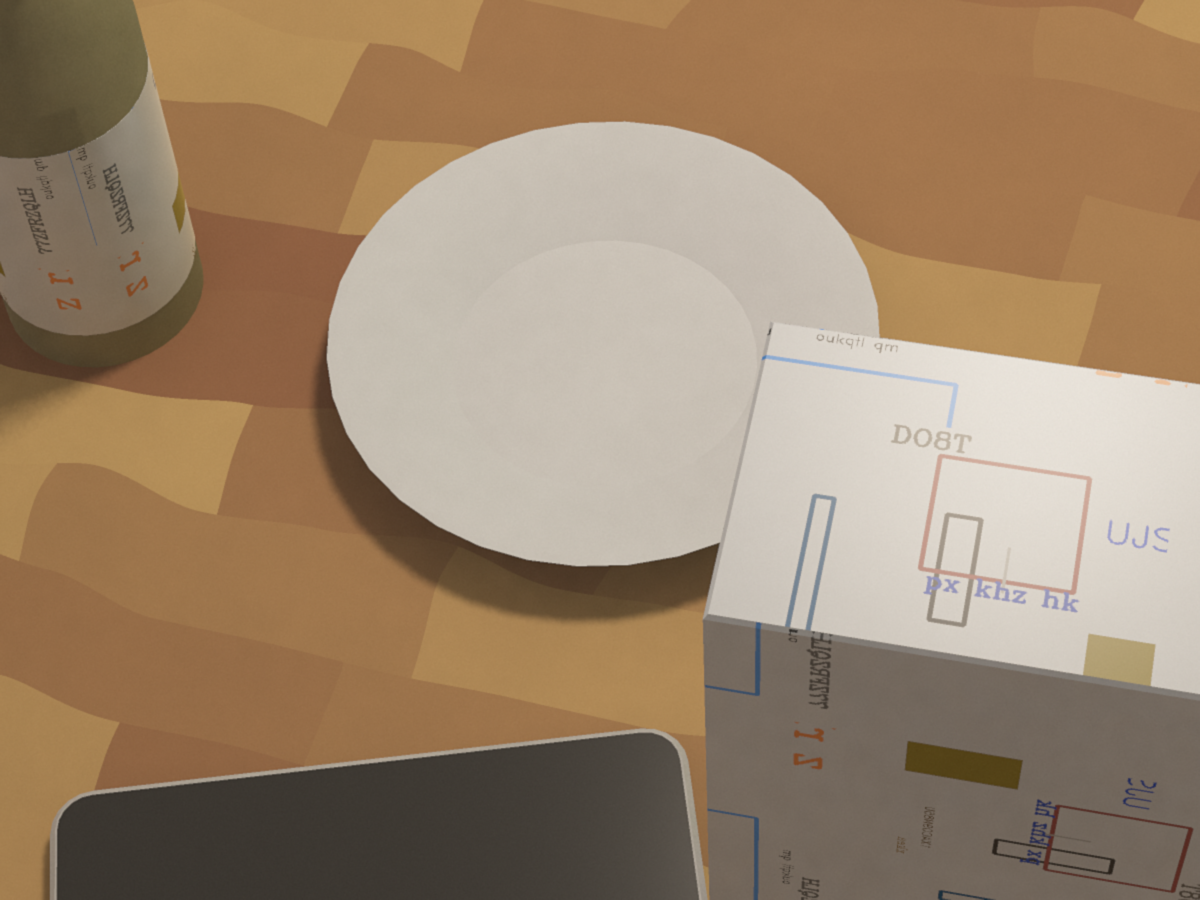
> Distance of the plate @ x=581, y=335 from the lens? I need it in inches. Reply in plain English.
The image puts the plate @ x=581, y=335 at a depth of 30.4in.
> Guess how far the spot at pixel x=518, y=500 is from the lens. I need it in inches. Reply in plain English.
Along the camera's viewing axis, the spot at pixel x=518, y=500 is 28.9in out.
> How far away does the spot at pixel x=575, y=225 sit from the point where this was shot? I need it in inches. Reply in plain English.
Looking through the camera, the spot at pixel x=575, y=225 is about 31.1in away.
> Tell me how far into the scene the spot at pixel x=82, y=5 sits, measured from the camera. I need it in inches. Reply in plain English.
The distance between the lens and the spot at pixel x=82, y=5 is 27.1in.
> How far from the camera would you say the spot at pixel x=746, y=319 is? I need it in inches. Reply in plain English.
The spot at pixel x=746, y=319 lies at roughly 30.4in from the camera.
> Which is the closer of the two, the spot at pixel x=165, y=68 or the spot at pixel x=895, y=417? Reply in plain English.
Between the spot at pixel x=165, y=68 and the spot at pixel x=895, y=417, the one that comes first in depth is the spot at pixel x=895, y=417.
